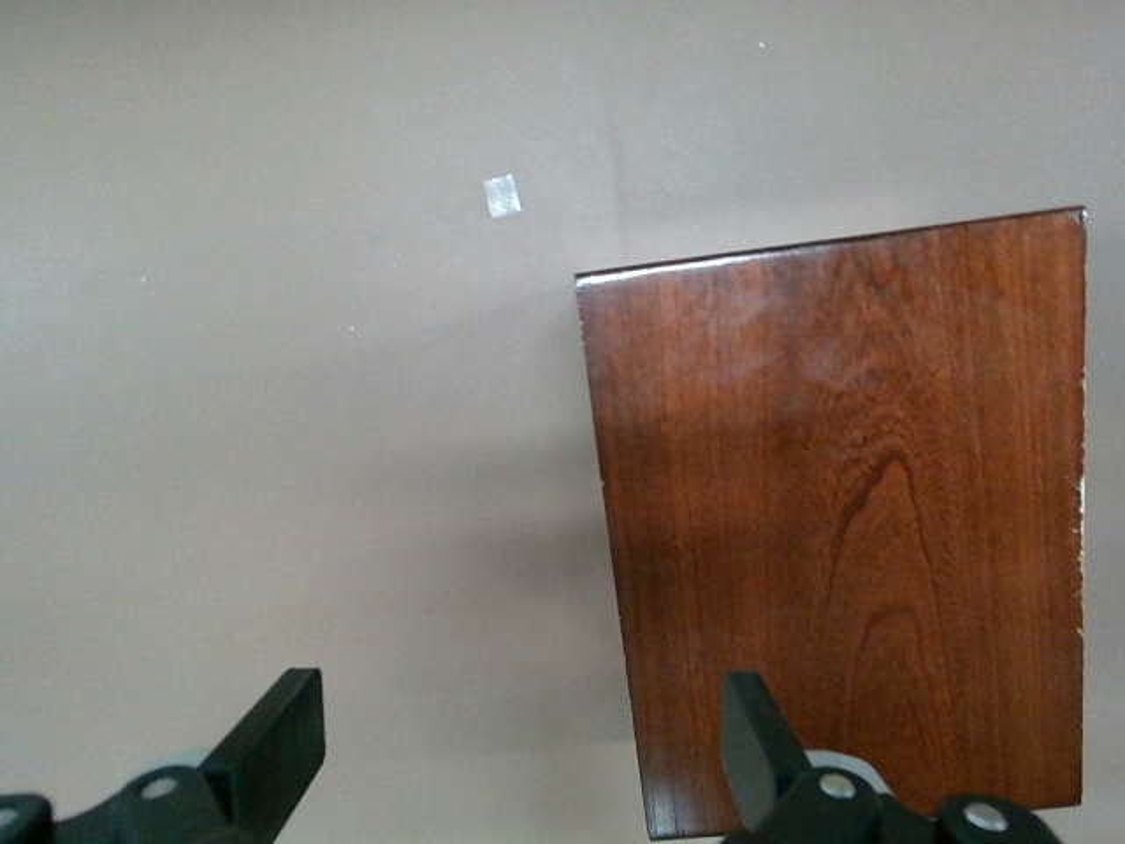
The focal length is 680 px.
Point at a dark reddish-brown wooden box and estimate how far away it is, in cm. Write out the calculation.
Location: (842, 510)
Opposite edges: (613, 566), (1080, 505)
Apparent span = sqrt((1080 - 613)^2 + (566 - 505)^2) = 471 px
True span: about 25.2 cm
Distance from the camera = focal length * true span / apparent span = 680 * 25.2 / 471 = 36.4 cm
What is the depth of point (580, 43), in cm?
52.1
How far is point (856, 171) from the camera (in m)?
0.529
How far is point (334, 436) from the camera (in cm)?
59.3
